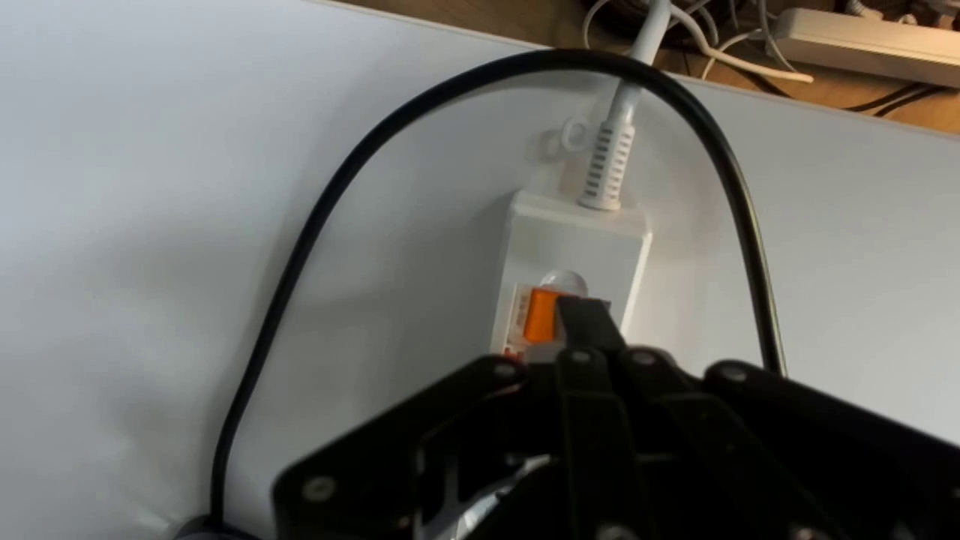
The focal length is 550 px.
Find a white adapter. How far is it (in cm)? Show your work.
Pixel: (574, 246)
Endpoints: (502, 265), (638, 287)
Span in the image = sqrt((638 - 502)**2 + (287 - 265)**2) = 138 px
Real span ~ 4.6 cm
Distance from the camera = focal length * real span / span in the image = 550 * 4.6 / 138 = 18.3 cm
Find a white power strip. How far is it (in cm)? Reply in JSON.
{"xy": [835, 40], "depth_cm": 74.0}
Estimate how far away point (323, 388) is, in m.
0.265
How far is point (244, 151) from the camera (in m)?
0.236
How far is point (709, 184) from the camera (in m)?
0.205
